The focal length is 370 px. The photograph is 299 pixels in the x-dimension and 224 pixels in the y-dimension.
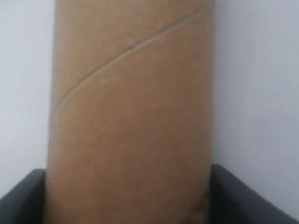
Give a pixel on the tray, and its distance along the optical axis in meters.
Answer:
(292, 84), 0.121 meters

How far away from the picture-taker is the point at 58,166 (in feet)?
0.317

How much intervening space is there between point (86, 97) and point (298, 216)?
0.077 m

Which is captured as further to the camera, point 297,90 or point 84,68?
point 297,90

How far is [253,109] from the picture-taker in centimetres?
12.6

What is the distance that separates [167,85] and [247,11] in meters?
0.051

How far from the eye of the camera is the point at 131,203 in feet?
0.298

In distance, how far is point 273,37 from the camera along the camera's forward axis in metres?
0.124

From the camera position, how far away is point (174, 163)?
95 mm

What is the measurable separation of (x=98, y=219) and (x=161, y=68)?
0.040 meters

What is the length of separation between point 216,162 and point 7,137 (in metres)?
0.105

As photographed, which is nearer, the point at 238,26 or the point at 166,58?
the point at 166,58

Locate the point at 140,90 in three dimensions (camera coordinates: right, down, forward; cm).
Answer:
(-0.2, -0.5, 9.2)

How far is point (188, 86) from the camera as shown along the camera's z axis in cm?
9.8

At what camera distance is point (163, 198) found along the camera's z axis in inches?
3.69

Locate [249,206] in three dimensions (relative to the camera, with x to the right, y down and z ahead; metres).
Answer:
(0.025, 0.023, 0.093)

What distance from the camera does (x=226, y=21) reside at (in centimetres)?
13.0

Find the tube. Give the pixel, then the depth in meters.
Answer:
(131, 99), 0.091 meters
